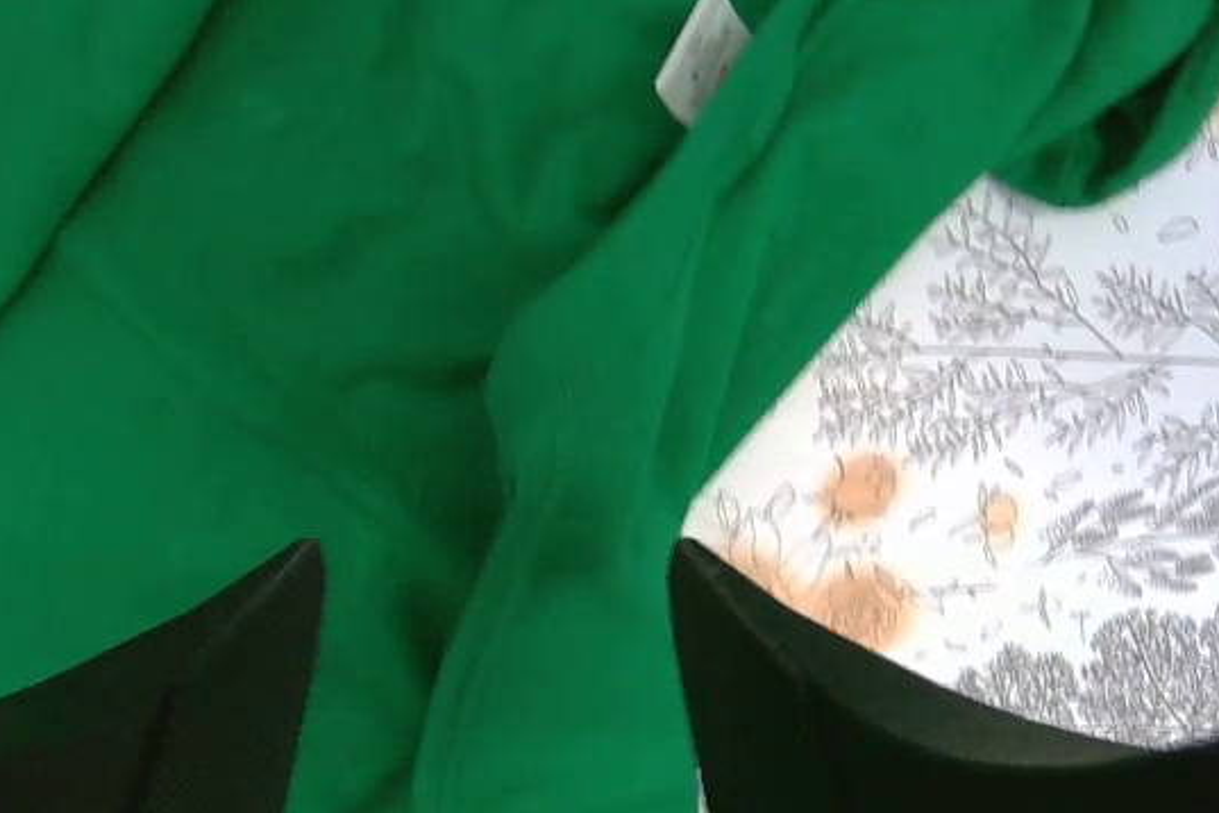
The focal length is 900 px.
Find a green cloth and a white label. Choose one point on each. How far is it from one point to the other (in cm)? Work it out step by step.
Green cloth: at (225, 223), depth ≈ 22.1 cm
White label: at (711, 42), depth ≈ 22.0 cm
Difference in the image plane ≈ 12.9 cm
Depth difference = 22.1 - 22.0 = 0.1 cm
Straight-line distance = sqrt(difference in the image plane^2 + depth difference^2) = sqrt(12.9^2 + 0.1^2) = 12.9 cm
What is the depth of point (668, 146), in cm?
22.7
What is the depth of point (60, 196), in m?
0.208
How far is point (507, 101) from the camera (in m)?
0.220
